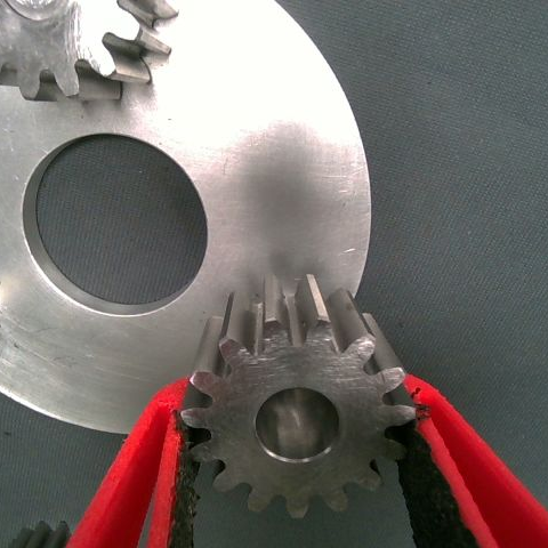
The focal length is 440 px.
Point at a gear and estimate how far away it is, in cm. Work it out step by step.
Pixel: (303, 408)
Opposite edges: (227, 311), (347, 483)
Size in the image = √((347 - 227)² + (483 - 311)²) = 210 px
True size ≈ 3.9 cm
Distance = focal length × true size / size in the image = 440 × 3.9 / 210 = 8.2 cm
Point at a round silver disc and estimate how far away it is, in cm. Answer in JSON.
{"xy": [244, 105], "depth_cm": 10.6}
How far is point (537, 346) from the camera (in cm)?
13.6
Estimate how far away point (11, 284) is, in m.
0.125
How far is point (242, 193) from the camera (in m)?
0.114
